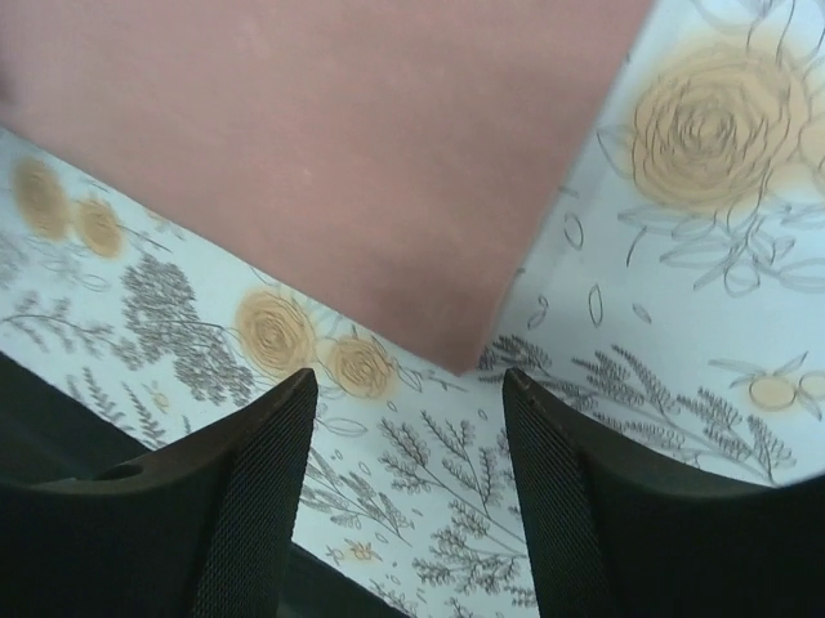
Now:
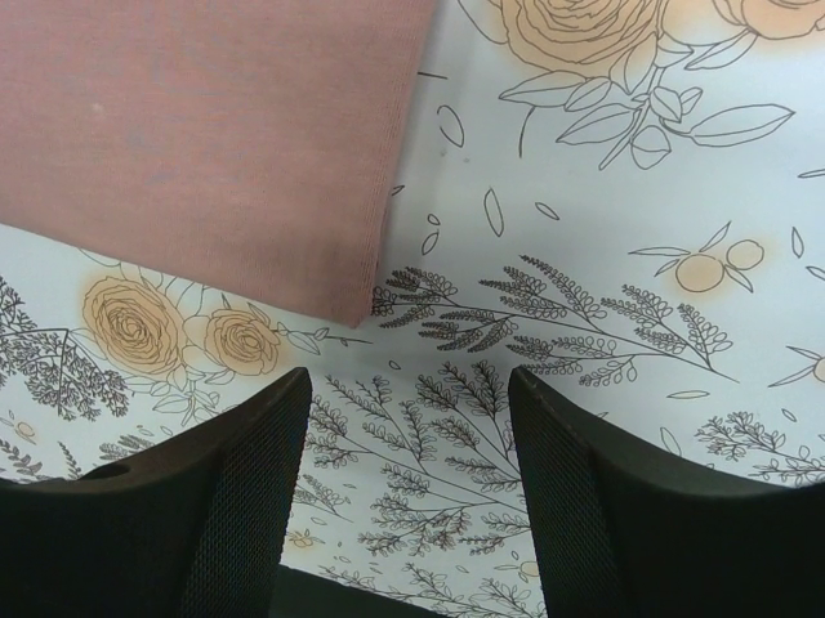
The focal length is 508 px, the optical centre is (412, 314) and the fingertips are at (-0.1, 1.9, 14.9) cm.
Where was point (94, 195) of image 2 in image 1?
[281, 233]
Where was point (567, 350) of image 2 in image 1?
[638, 434]
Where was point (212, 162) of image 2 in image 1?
[377, 223]
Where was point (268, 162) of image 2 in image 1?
[422, 232]
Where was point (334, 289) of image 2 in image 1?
[449, 340]
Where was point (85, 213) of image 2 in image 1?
[270, 244]
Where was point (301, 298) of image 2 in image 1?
[419, 341]
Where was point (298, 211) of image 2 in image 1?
[436, 273]
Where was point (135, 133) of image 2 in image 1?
[328, 194]
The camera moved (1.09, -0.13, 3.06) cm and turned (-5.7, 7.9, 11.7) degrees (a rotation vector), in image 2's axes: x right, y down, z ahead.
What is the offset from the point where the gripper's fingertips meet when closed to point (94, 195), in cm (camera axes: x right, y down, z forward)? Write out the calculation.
In image 1: (281, 233)
Lens distortion: small
Without the rotation = (281, 233) rotated by (5.7, -7.9, -11.7) degrees = (180, 213)
Disparity in x = 180 - 94 = 86 px
Pixels from centre = 180 - 412 = -232 px
Depth = (focal length × move right - pixels from centre × move ahead) / disparity = (508 × 1.09 - (-232) × 3.06) / 86 = (553.72 - (-709.92)) / 86 = 1263.64 / 86 = 14.7 cm
Right of the camera = (x - centre x) × depth / focal length = (94 - 412) × 14.7 / 508 = -9.2 cm
Down from the camera = (y - centre y) × depth / focal length = (195 - 314) × 14.7 / 508 = -3.4 cm
Offset = (right, down, depth) - fingertips = (-9.2, -3.4, 14.7) - (-0.1, 1.9, 14.9) = (-9.1, -5.3, -0.2) cm
Is that point where the fingertips would close? no
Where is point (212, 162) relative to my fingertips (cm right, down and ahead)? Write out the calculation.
In image 1: (377, 223)
Lens distortion: small
Without the rotation = (377, 223) rotated by (5.7, -7.9, -11.7) degrees = (280, 184)
Disparity in x = 280 - 212 = 68 px
Pixels from centre = 280 - 412 = -132 px
Depth = (focal length × move right - pixels from centre × move ahead) / disparity = (508 × 1.09 - (-132) × 3.06) / 68 = (553.72 - (-403.92)) / 68 = 957.64 / 68 = 14.1 cm
Right of the camera = (x - centre x) × depth / focal length = (212 - 412) × 14.1 / 508 = -5.6 cm
Down from the camera = (y - centre y) × depth / focal length = (162 - 314) × 14.1 / 508 = -4.2 cm
Offset = (right, down, depth) - fingertips = (-5.6, -4.2, 14.1) - (-0.1, 1.9, 14.9) = (-5.5, -6.1, -0.8) cm
Is that point where the fingertips would close? no
